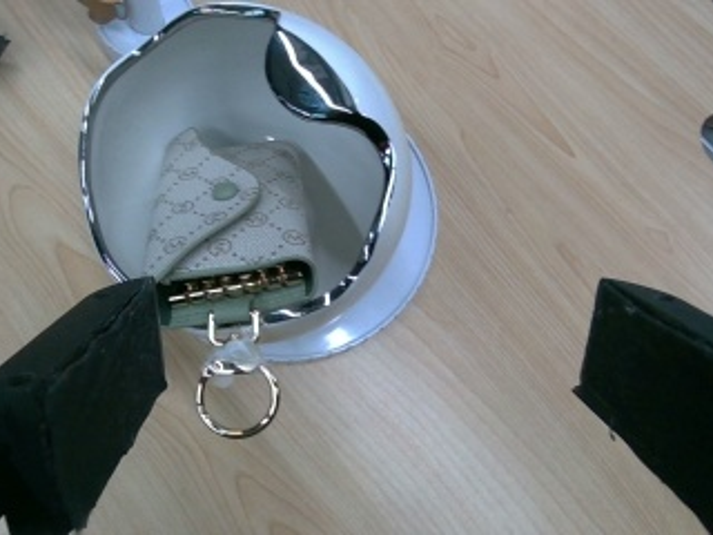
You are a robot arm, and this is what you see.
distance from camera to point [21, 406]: 5 cm
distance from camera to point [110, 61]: 28 cm
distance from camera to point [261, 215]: 18 cm
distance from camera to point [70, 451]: 6 cm
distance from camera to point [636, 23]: 36 cm
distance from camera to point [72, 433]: 6 cm
